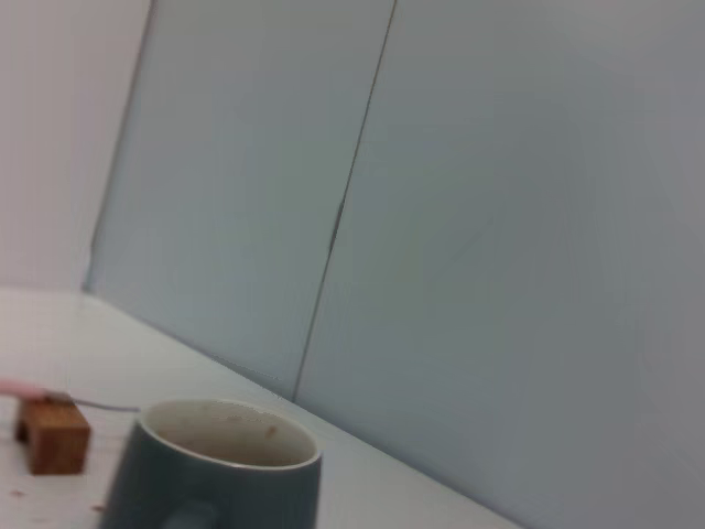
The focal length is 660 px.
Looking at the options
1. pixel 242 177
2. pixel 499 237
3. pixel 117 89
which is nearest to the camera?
pixel 499 237

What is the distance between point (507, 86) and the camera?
1.799ft

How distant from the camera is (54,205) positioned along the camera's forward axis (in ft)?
2.75

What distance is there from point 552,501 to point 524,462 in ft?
0.11

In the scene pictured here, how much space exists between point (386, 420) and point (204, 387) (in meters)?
0.18

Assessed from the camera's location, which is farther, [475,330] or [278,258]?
[278,258]

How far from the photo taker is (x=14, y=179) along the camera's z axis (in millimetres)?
800

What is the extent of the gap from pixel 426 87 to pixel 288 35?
0.20 m

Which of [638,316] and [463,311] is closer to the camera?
[638,316]

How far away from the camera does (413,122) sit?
0.60 metres

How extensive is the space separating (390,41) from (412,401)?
331 mm

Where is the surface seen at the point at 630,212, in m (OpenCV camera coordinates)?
(0.193, -0.038, 0.480)

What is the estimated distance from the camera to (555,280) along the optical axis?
0.51 m

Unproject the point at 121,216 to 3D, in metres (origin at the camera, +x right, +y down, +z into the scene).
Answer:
(-0.306, -0.064, 0.863)

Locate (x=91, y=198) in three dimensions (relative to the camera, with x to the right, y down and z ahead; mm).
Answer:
(-346, -87, 868)

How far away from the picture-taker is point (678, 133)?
0.47 meters

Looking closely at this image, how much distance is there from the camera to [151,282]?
0.82 metres

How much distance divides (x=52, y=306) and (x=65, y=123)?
224 millimetres

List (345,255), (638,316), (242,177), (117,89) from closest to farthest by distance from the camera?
(638,316) → (345,255) → (242,177) → (117,89)

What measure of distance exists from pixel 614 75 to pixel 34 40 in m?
0.64

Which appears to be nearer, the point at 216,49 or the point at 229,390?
the point at 229,390

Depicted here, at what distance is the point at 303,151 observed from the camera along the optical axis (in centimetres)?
68.1

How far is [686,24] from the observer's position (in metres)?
0.47
